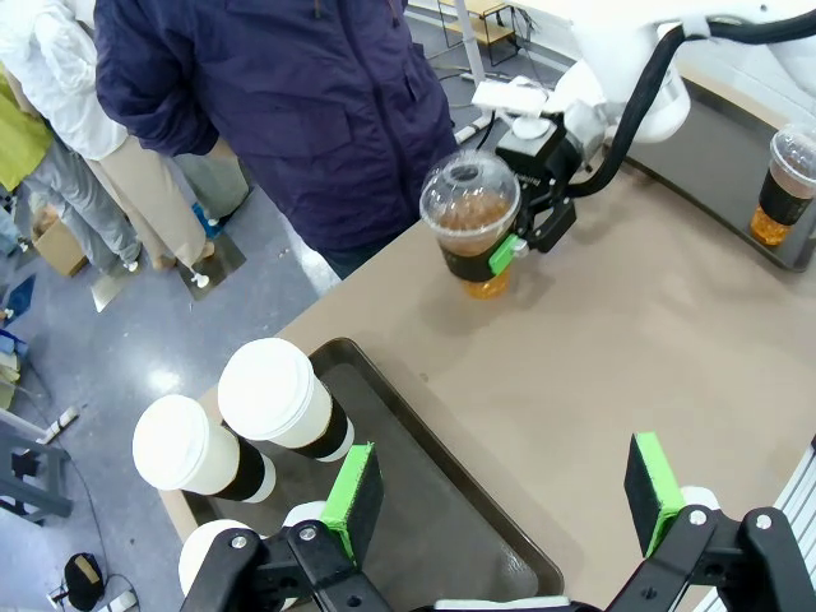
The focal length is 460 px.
> If the image is rotated 180 degrees, which side of the white cup at pixel 273,400 does the iced coffee cup at pixel 472,194 end up on: left or right?
left
> Suppose the image is rotated 180 degrees. Which of the white cup at pixel 273,400 or the iced coffee cup at pixel 472,194 would end up nearer the bottom edge?
the iced coffee cup
> Pushing the white cup at pixel 273,400 in a straight line until it touches the iced coffee cup at pixel 472,194: which way does the white cup at pixel 273,400 travel in the camera's view, left or right?
right
